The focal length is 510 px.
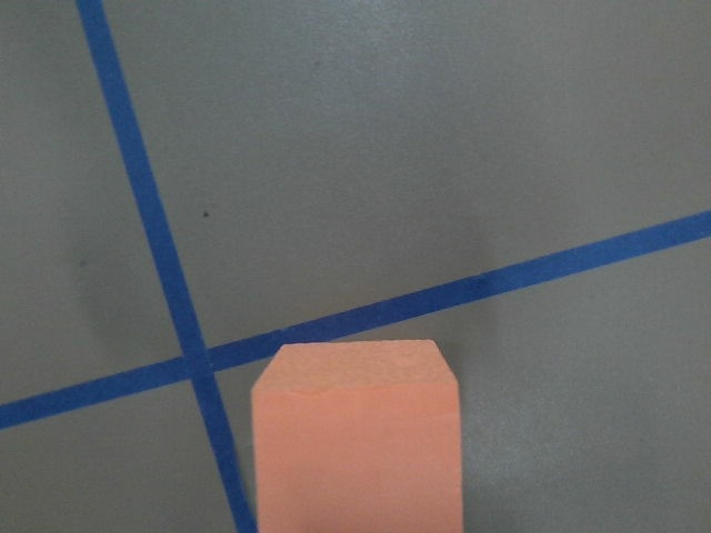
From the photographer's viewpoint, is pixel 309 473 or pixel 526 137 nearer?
pixel 309 473

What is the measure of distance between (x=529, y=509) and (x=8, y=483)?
21.8 centimetres

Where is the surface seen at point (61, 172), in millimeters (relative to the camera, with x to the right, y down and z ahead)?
(-118, -37, 205)

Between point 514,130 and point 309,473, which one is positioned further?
point 514,130

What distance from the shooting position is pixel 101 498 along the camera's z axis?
214 mm

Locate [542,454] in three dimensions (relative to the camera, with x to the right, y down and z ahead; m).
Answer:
(0.077, 0.078, 0.210)

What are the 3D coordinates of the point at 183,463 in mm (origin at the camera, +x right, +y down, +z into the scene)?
(-71, 83, 212)

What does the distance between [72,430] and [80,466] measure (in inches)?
0.63

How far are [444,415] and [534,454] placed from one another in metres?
0.093

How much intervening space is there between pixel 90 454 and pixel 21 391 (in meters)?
0.039

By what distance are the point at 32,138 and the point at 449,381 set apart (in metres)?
0.186

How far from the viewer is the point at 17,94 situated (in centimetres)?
20.3

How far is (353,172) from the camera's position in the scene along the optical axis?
0.203m

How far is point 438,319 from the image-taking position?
0.207m

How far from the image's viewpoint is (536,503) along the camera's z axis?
8.33 inches

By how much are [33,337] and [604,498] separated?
0.801 feet

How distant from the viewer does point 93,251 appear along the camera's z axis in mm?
207

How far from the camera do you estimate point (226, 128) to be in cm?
20.3

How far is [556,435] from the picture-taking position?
0.209 m

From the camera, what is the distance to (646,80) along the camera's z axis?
0.651ft
